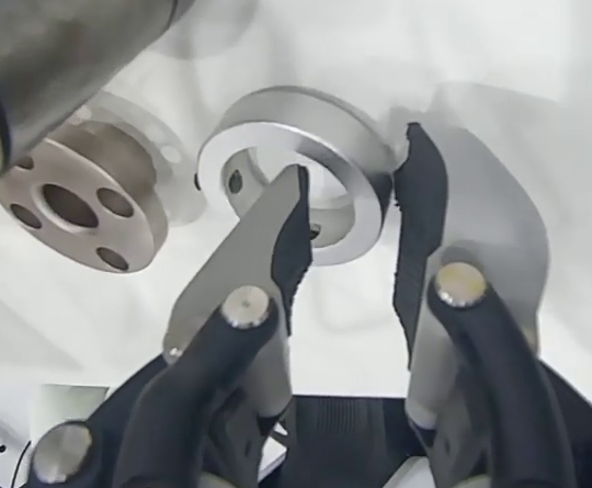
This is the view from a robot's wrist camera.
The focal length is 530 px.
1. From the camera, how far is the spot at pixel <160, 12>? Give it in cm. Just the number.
10.1
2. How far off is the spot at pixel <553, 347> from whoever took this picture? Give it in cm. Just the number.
15.7
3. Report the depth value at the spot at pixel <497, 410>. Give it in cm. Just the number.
6.9
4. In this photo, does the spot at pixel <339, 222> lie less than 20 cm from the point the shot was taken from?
Yes
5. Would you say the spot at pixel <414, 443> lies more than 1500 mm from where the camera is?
No
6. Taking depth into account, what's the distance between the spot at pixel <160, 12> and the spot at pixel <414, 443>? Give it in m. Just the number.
0.722
